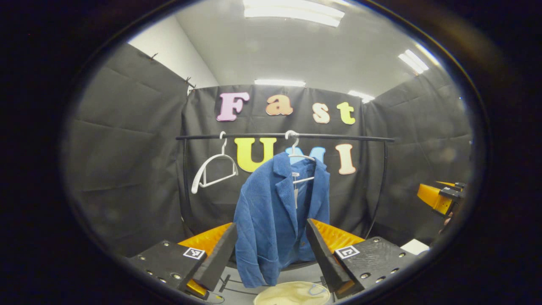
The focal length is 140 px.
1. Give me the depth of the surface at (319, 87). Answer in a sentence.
I'd say 8.2 feet.
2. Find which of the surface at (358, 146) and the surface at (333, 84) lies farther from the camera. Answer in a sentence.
The surface at (333, 84) is farther.
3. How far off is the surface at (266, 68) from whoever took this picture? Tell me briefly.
Close to 7.3 feet.
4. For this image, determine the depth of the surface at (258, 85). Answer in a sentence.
It's roughly 4.0 feet from the lens.
